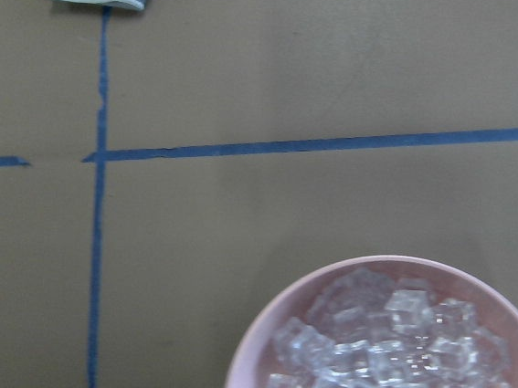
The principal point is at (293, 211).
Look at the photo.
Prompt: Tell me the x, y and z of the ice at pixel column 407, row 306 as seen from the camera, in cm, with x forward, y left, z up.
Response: (28.2, -7.6, -6.4)

